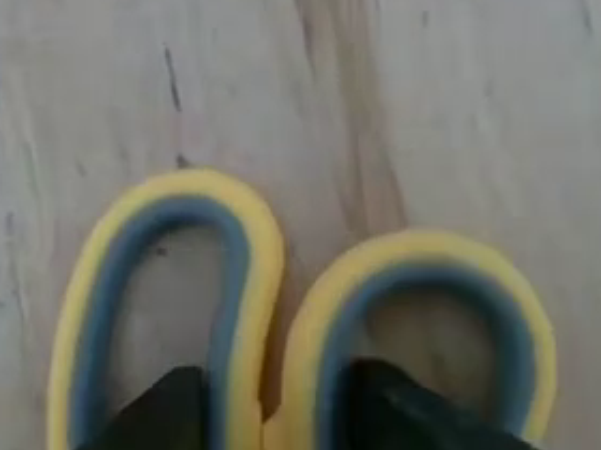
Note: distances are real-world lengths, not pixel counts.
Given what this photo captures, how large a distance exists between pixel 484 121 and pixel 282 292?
4.1cm

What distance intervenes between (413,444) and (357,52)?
62 mm

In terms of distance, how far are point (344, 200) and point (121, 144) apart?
3.7 centimetres

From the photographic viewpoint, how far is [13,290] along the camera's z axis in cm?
10.8

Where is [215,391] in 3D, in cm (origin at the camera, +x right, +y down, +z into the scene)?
(-1.3, 2.5, 10.2)

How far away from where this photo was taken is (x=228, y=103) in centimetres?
11.3

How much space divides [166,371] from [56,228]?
0.029m

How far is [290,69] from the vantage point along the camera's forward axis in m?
0.113

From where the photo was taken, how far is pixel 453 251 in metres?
0.107

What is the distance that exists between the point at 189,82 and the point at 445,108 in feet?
0.133

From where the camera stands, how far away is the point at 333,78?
0.113m

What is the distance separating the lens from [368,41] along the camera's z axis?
114 millimetres

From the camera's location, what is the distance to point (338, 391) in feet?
0.342

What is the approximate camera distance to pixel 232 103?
0.113 m

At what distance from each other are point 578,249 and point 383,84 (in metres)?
0.039

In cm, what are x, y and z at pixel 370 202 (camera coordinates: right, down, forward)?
(1.0, -0.3, 11.1)

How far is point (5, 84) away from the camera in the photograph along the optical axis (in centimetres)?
11.2

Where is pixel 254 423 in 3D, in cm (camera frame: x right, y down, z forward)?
(-0.7, 2.9, 10.2)
